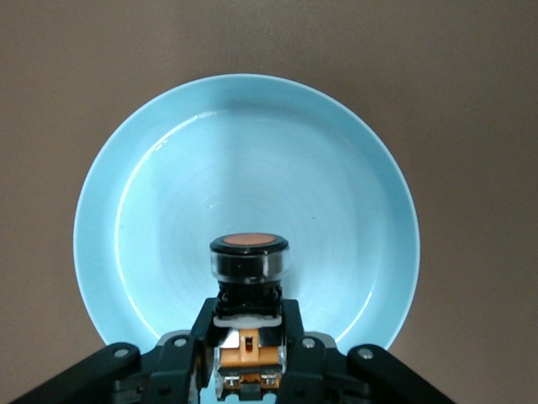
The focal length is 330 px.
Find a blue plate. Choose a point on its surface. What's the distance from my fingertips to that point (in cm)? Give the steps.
Where the fingertips would meet: pixel (251, 329), depth ≈ 16.4 cm
Blue plate: pixel (234, 153), depth ≈ 18.4 cm
Ahead = object depth - fingertip depth = 18.4 - 16.4 = 2.0 cm
Right of the fingertips ≈ -1.1 cm
Down from the fingertips ≈ -9.2 cm
Total distance = √(ahead² + right² + down²) = √(2.0² + (-1.1)² + (-9.2)²) = 9.5 cm
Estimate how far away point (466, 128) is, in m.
0.18
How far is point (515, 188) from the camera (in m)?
0.18
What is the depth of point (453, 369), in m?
0.19
